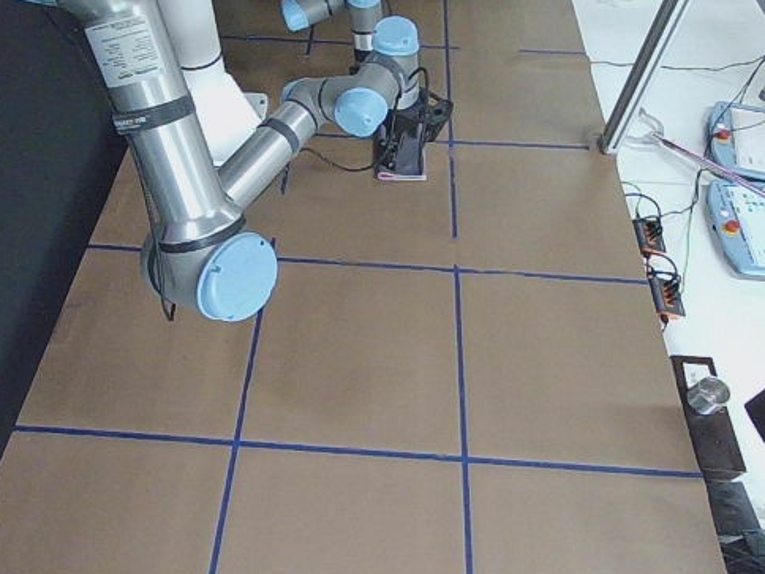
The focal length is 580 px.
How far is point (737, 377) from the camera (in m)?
1.208
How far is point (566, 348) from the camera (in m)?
1.127
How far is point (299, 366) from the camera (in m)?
1.110
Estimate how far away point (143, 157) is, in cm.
67.6
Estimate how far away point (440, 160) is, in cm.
142.8
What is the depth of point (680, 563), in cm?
91.2
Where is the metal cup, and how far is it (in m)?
(705, 396), 1.078 m
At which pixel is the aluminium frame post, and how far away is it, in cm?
(661, 43), 118.5 cm
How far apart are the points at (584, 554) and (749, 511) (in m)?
0.353
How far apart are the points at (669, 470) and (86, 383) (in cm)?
104.5
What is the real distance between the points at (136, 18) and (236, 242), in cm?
26.3
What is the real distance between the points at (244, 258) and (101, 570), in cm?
57.2
